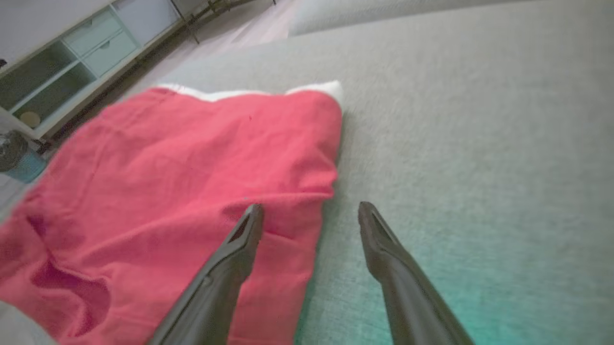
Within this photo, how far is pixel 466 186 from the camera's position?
11.8cm

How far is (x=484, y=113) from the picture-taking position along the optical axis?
0.454ft

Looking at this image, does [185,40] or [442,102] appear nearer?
[442,102]

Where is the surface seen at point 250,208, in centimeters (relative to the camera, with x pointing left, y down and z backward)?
(2.4, 0.7, -10.1)

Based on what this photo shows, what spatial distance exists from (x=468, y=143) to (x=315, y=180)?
0.09 metres

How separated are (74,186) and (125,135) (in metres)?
0.04

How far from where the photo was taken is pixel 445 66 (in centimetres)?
17.5

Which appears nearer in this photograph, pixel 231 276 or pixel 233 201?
pixel 231 276

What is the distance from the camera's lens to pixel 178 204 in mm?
121

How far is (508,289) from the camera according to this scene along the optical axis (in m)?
0.09

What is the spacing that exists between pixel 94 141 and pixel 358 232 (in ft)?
0.52

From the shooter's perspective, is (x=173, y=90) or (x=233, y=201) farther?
(x=173, y=90)

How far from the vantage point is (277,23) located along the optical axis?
1.58 meters

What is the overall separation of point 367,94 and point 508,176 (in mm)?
112

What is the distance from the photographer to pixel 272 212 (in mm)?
108

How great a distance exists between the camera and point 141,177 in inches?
4.93

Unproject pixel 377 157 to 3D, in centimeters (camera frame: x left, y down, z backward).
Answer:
(-4.4, -2.1, -14.6)

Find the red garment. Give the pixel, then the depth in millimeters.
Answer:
(168, 182), 125 millimeters
